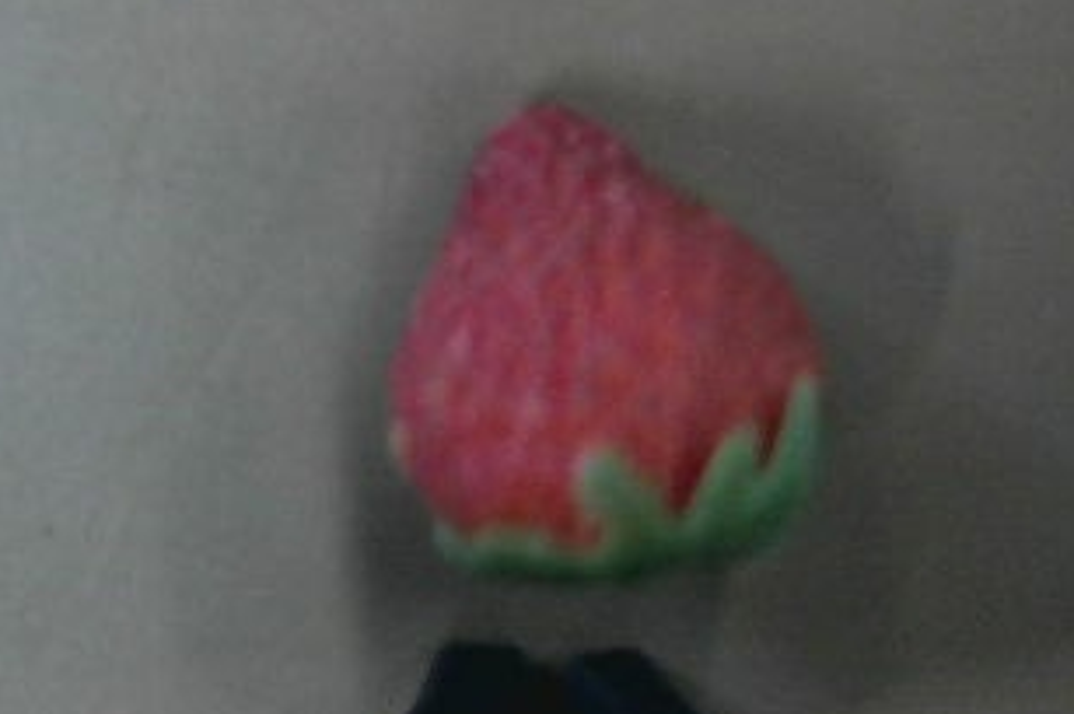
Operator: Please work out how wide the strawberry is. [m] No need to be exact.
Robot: 0.03
